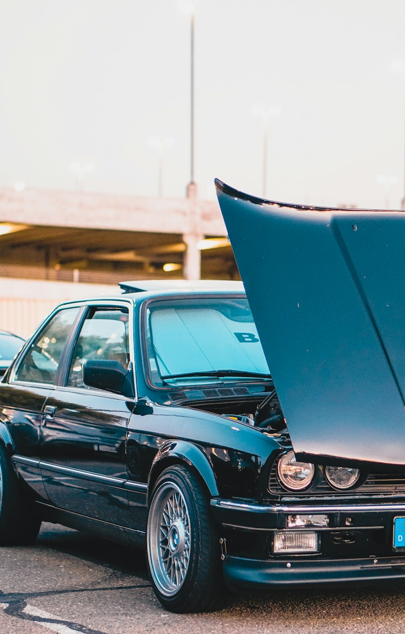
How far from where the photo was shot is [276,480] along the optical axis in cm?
484

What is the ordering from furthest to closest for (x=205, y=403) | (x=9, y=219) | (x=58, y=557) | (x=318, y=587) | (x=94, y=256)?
(x=94, y=256), (x=9, y=219), (x=58, y=557), (x=205, y=403), (x=318, y=587)

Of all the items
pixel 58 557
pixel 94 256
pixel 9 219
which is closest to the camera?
pixel 58 557

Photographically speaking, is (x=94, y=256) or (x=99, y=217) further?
(x=94, y=256)

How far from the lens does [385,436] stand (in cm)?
498

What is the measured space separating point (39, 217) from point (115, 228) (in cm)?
294

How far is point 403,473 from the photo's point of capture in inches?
195

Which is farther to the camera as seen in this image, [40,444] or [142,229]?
[142,229]

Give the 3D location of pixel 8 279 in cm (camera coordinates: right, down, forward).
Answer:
(-827, -158, 4682)

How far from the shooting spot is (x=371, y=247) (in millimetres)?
5486

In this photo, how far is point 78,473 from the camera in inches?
247

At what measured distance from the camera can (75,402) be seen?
6451 mm

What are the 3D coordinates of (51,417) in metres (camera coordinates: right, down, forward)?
(-0.92, 0.61, 6.69)

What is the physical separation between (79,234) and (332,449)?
40176 mm

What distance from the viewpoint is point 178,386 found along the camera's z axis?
19.1 feet

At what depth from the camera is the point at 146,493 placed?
551 centimetres

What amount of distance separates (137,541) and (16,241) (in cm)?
4465

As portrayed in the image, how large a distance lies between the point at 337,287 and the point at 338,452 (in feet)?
2.96

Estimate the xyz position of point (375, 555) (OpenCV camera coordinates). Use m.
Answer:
(0.77, 1.07, 4.90)

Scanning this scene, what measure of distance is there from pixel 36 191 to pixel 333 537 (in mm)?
34534

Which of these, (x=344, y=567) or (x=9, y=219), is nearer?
(x=344, y=567)

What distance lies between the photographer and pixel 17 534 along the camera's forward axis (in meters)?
7.20

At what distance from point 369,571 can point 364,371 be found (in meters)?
0.93
